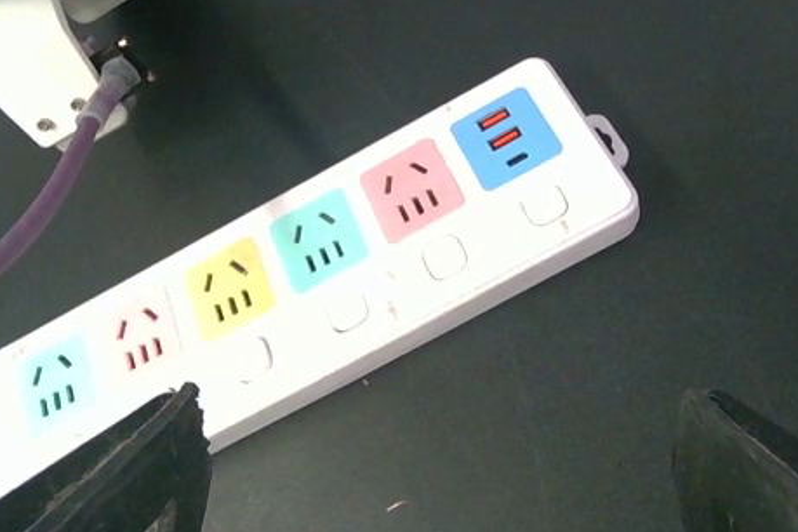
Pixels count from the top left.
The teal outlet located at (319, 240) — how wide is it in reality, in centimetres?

3.3

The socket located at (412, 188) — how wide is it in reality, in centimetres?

3.3

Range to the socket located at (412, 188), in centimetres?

26.7

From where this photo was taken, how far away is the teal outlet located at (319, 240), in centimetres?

27.0

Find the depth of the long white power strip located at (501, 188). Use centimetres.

25.7

